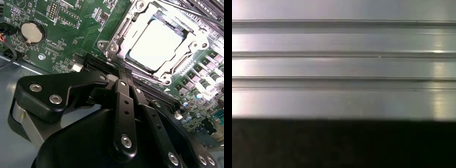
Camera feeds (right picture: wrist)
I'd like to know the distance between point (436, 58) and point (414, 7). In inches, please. Roughly 1.5 in.
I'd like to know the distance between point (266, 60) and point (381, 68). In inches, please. Roughly 3.2 in.
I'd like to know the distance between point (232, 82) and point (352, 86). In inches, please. Roughly 3.3 in.
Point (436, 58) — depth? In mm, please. Roughly 211 mm.
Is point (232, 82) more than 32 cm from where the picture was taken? No.
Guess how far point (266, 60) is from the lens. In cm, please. Roughly 20.6 cm.
